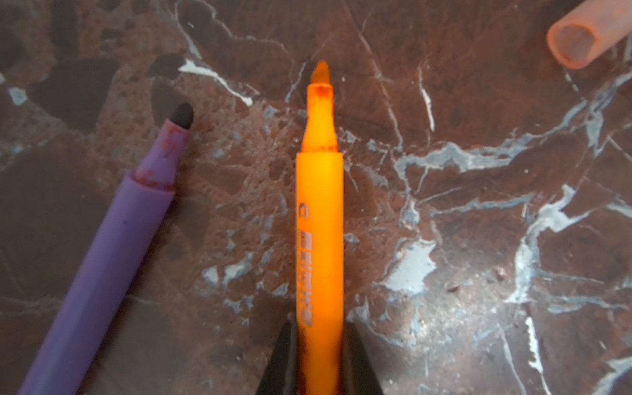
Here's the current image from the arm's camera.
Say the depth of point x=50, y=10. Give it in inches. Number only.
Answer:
3.6
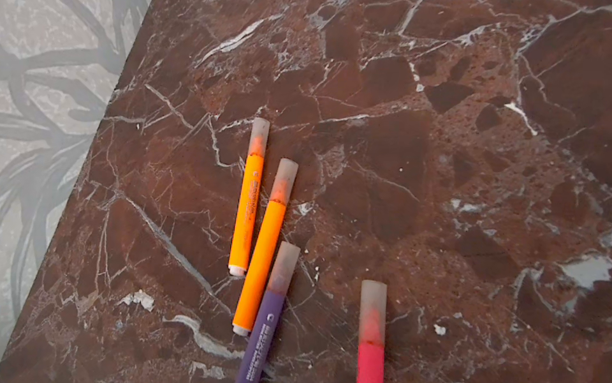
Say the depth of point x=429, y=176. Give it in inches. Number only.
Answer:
12.3
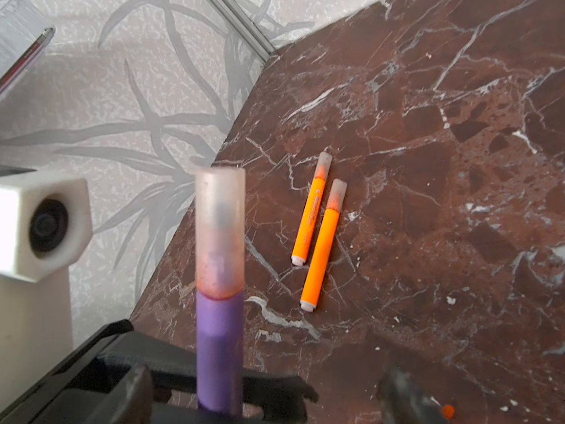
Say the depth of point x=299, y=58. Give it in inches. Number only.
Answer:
24.8
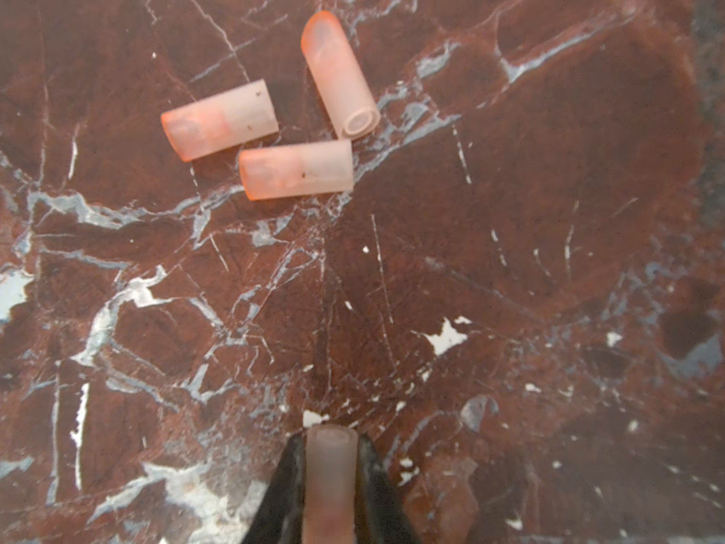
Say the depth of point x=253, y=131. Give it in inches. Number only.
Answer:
4.0
